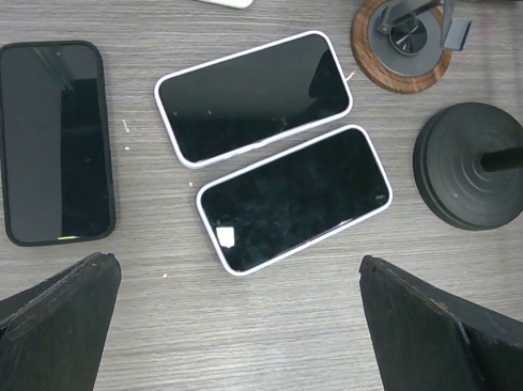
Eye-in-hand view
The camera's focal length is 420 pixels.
> How far should you strafe to line up with the black round-based stand near (472, 163)?
right 7.5 in
> Which one are the fingertips closer to: the wooden-based stand near (402, 37) or the black-cased phone near (55, 141)?
the black-cased phone
> What is the projected distance from the fingertips to the black round-based stand near (472, 163) along the approach direction?
6.6 in
